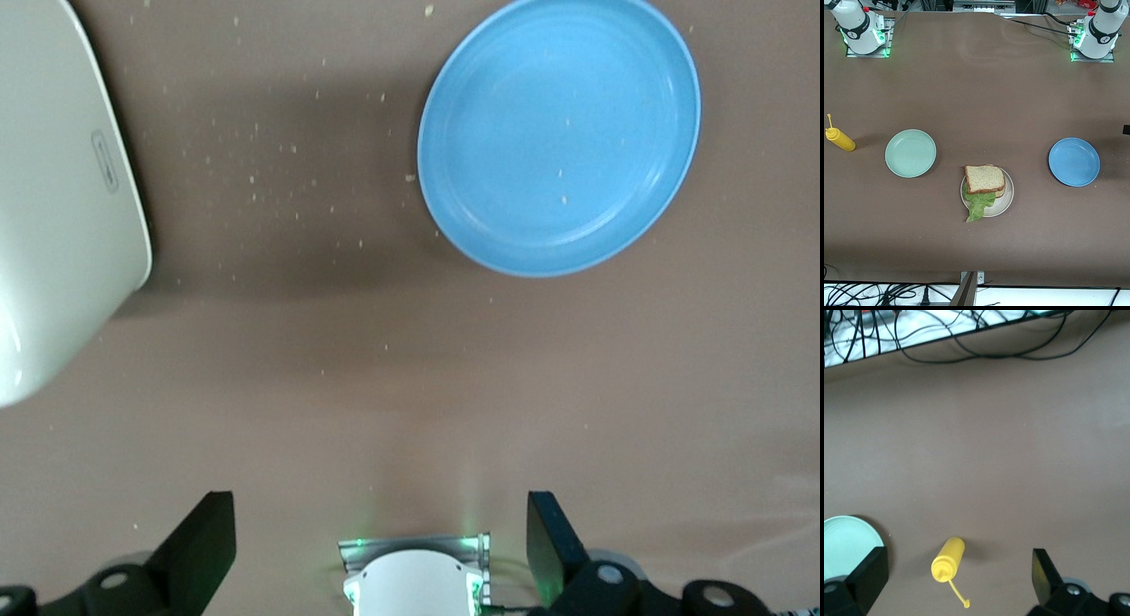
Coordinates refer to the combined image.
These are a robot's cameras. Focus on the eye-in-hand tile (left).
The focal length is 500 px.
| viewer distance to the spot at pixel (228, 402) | 496 mm |
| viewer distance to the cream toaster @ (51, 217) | 271 mm |
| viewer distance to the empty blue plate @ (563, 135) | 362 mm |
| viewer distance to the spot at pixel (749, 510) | 636 mm |
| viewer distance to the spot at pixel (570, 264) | 407 mm |
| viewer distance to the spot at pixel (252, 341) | 456 mm |
